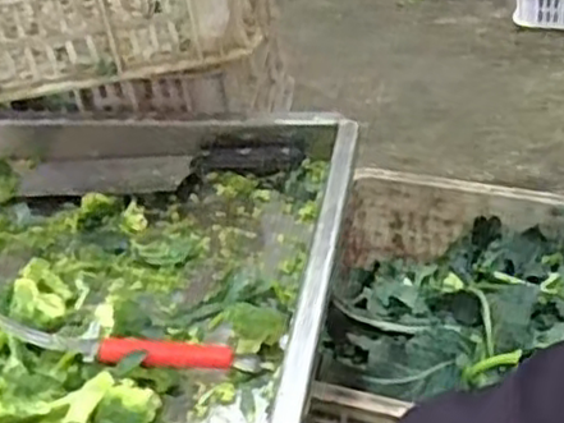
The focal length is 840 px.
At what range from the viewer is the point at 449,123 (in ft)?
5.360

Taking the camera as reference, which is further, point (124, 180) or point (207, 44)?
point (124, 180)

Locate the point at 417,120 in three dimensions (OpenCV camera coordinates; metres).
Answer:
(0.266, -0.179, 1.639)

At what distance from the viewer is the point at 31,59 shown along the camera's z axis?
736 millimetres

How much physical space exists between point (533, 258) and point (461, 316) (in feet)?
0.475

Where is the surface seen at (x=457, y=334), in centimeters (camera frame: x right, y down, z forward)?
(18.3, 12.9, 87.1)

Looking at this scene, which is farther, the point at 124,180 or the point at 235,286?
the point at 124,180

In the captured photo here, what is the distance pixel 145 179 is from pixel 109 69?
13.2 centimetres

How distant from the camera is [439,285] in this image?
1.004 meters

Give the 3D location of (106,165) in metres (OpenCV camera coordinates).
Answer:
(-0.172, -0.047, 0.883)

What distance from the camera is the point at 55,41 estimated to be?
2.394 feet

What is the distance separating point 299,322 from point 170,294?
16.5 centimetres

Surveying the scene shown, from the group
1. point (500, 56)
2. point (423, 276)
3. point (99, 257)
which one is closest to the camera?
point (99, 257)

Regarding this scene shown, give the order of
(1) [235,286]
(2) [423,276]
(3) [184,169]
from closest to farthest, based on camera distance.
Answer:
1. (1) [235,286]
2. (3) [184,169]
3. (2) [423,276]

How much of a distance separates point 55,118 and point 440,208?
45.6cm

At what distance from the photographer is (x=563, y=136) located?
153.6 cm

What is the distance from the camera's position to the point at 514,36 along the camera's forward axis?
192.5 centimetres

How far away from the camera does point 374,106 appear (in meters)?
1.695

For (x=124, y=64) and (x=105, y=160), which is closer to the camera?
(x=124, y=64)

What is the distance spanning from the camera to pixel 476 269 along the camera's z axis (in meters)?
1.005

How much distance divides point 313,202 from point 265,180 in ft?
0.213

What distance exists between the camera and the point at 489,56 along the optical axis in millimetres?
1868

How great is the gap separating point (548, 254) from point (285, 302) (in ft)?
1.368
